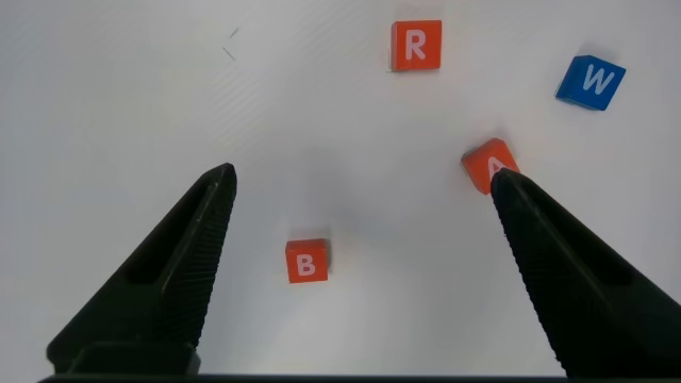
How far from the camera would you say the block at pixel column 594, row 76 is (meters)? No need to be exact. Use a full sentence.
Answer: Measured from the camera, the block at pixel column 594, row 76 is 0.23 meters away.
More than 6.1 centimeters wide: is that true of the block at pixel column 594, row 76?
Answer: no
